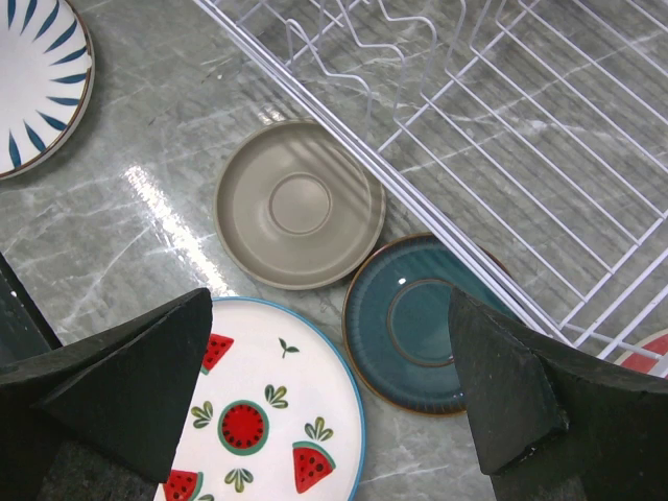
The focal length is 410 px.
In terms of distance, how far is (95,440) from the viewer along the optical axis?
8.1 centimetres

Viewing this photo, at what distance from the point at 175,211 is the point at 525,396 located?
0.34 meters

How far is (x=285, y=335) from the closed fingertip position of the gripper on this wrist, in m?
0.19

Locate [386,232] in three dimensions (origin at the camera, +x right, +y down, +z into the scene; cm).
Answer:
(3.8, -1.3, 34.5)

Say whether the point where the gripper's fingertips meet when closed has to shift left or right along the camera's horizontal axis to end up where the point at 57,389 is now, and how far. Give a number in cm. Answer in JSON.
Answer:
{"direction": "left", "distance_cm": 4.4}

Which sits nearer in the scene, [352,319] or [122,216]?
[352,319]

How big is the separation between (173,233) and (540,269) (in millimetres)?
310

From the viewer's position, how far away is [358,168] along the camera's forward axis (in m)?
0.35

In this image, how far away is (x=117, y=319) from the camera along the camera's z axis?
351mm

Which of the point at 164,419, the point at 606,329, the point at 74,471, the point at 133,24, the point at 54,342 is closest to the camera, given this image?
the point at 74,471

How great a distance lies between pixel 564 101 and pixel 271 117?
254 millimetres

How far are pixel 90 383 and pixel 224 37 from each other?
38.0 centimetres

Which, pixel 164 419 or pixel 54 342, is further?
pixel 54 342

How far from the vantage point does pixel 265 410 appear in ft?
1.06

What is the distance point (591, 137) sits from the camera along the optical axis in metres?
0.34

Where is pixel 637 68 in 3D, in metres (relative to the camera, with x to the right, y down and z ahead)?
(0.253, -0.154, 0.348)

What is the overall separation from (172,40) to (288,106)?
13.3 centimetres

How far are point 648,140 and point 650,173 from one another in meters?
0.03

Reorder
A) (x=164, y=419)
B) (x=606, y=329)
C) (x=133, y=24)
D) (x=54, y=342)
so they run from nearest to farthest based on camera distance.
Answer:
(x=164, y=419)
(x=606, y=329)
(x=54, y=342)
(x=133, y=24)

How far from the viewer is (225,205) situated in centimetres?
35.4

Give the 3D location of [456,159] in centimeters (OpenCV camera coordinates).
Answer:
(9.7, -7.6, 34.8)

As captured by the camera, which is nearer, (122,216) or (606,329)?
(606,329)

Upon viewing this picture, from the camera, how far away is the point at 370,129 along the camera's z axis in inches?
14.09

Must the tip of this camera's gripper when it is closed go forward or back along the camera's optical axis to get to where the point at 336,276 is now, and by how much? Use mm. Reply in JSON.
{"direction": "forward", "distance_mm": 180}

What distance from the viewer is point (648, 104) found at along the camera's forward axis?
343mm

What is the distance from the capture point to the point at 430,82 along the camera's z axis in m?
0.36

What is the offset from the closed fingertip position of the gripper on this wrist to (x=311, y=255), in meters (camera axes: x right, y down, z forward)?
(-0.020, -0.012, 0.196)
